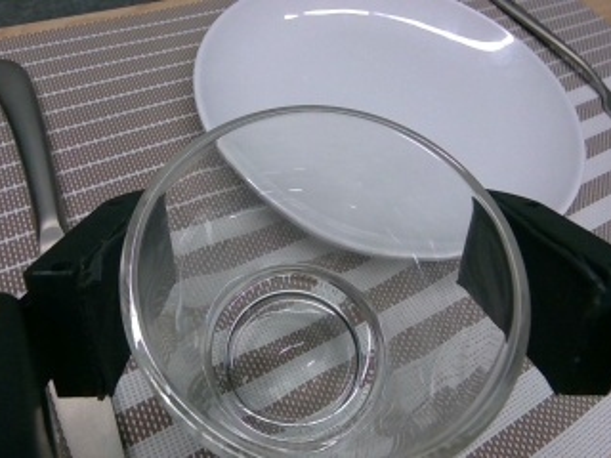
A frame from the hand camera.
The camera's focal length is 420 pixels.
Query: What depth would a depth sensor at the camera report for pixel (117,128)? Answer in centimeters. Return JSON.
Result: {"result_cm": 19.5}
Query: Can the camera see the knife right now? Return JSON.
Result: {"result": true}
